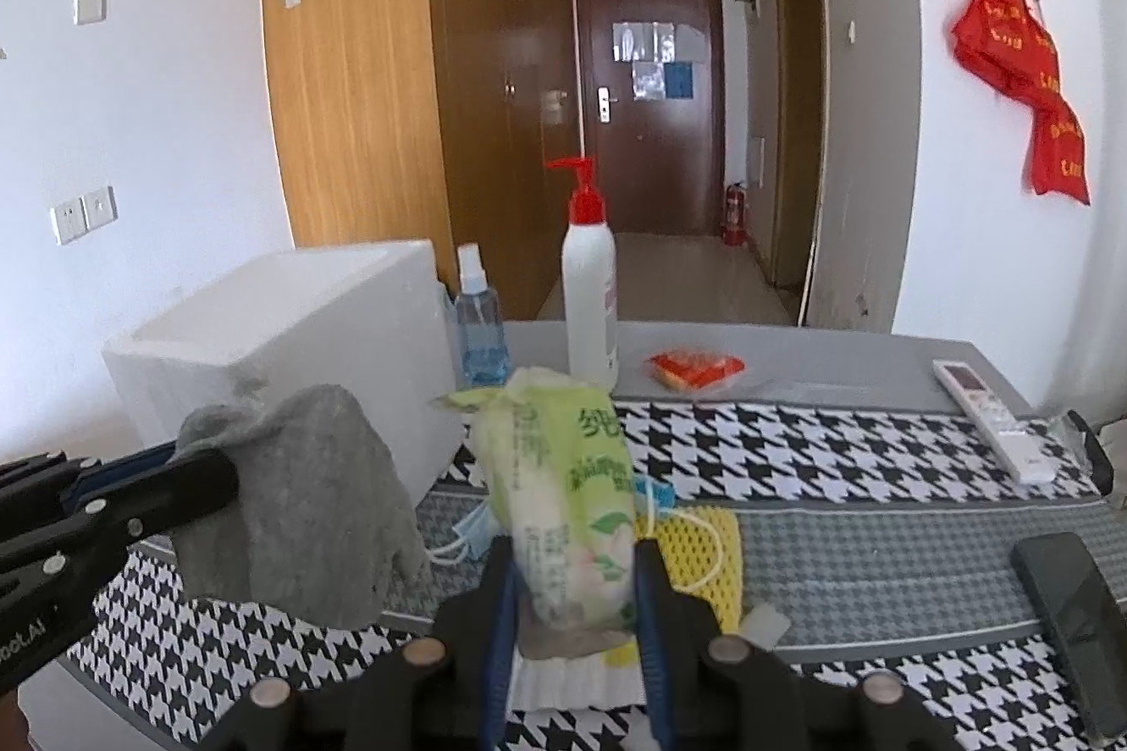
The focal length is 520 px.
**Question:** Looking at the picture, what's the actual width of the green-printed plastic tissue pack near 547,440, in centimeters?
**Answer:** About 3.4 centimeters, judging by the image.

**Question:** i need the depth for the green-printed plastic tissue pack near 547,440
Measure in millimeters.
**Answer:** I'd estimate 129 millimeters.

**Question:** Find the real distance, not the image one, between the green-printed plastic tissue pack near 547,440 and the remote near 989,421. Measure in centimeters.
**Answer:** Best guess: 43.4 centimeters.

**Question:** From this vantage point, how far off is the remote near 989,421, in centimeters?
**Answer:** About 35.0 centimeters.

